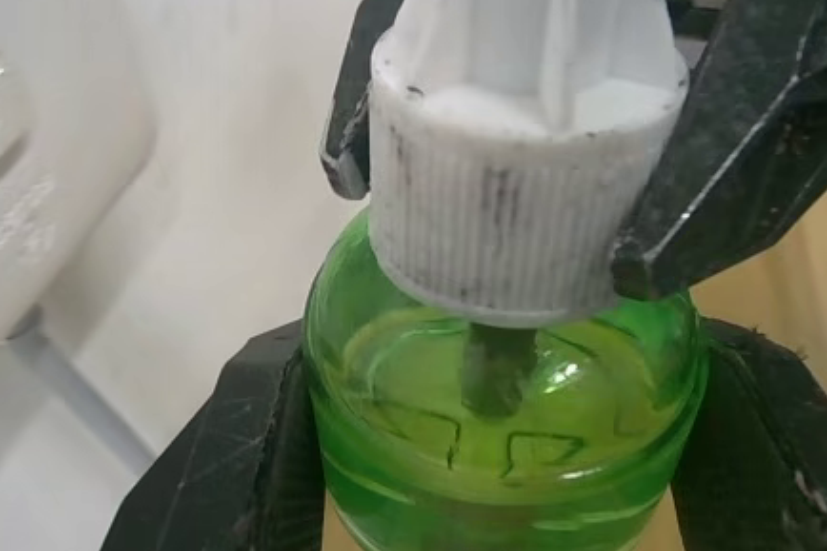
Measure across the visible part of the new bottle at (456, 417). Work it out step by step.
Actual span ≈ 3.8 cm
Endpoints: (309, 380), (673, 473)
Span in the image = √((673 − 309)² + (473 − 380)²) = 376 px
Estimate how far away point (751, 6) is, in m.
0.06
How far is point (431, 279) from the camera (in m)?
0.06
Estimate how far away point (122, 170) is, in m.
0.15
